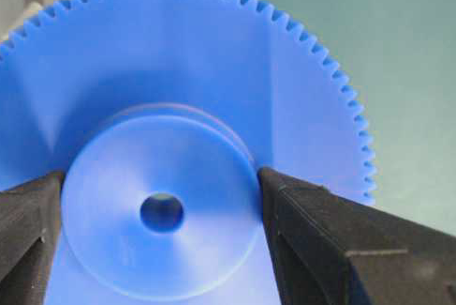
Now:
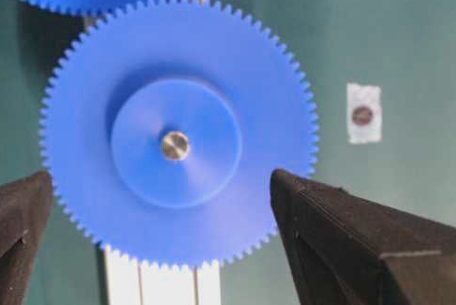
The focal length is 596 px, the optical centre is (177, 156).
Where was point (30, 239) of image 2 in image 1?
on the gripper
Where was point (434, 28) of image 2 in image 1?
out of view
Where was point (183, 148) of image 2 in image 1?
moved
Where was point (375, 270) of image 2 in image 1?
on the gripper
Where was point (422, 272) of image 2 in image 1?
on the gripper
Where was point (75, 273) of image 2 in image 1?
out of view
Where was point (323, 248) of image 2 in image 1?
on the gripper
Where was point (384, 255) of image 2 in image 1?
on the gripper
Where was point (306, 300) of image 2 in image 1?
on the gripper
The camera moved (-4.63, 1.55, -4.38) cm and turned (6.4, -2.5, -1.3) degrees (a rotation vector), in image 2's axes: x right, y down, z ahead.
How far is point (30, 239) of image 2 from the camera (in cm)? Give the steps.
Match in image 1: it moves with the camera, so can't triangulate
Depth by eye ≈ 14.8 cm
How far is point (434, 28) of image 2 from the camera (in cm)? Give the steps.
Match in image 1: out of view, so can't triangulate
Depth by eye ≈ 31.6 cm
